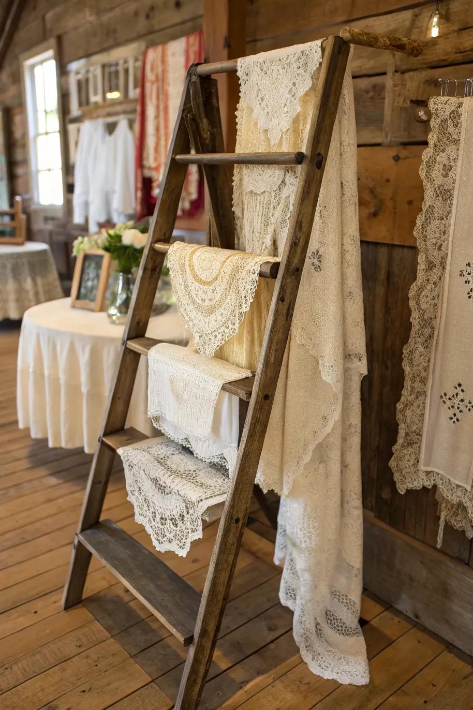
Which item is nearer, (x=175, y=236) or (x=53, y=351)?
(x=53, y=351)

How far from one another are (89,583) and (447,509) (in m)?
1.14

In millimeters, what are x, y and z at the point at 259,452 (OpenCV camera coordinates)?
(52, 224, 1392)

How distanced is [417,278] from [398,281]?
5.8 inches

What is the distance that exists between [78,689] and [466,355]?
4.21ft

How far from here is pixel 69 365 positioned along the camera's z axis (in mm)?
2421

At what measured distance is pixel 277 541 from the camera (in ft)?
6.06

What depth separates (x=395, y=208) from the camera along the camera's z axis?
66.3 inches

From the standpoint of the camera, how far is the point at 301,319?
57.3 inches

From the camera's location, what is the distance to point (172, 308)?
2.76 meters

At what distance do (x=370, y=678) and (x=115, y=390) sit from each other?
1037 mm

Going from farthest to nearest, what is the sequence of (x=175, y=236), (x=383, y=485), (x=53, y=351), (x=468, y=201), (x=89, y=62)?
(x=89, y=62), (x=175, y=236), (x=53, y=351), (x=383, y=485), (x=468, y=201)

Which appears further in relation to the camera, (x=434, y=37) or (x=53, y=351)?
(x=53, y=351)

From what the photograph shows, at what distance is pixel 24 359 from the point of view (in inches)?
102

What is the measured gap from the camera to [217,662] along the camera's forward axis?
5.42ft

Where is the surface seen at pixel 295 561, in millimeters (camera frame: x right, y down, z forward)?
(165, 572, 1679)

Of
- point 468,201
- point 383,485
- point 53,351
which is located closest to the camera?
point 468,201

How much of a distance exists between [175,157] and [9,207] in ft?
16.6

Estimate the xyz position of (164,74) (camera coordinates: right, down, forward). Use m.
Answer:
(-0.39, -1.51, 3.27)

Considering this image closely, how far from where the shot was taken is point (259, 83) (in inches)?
57.7

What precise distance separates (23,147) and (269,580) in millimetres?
5083

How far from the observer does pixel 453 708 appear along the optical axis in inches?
59.0
